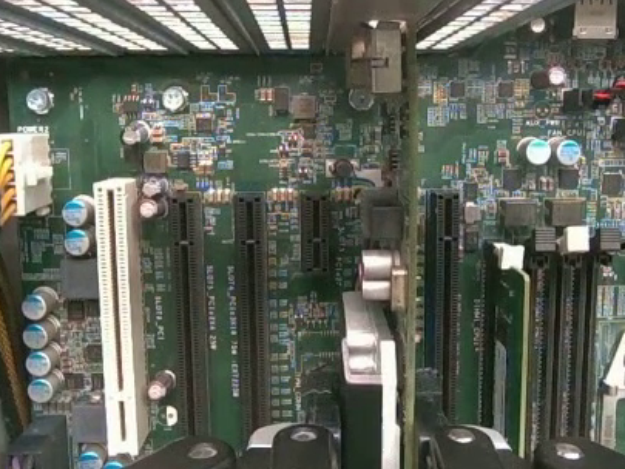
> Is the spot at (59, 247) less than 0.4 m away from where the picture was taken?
Yep.
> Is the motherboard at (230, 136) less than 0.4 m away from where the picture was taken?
Yep.
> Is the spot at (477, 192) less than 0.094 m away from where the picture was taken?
Nope.
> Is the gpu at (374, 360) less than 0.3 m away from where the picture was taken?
Yep.
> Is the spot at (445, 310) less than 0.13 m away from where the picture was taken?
Nope.
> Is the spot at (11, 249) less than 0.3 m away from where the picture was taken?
Yep.
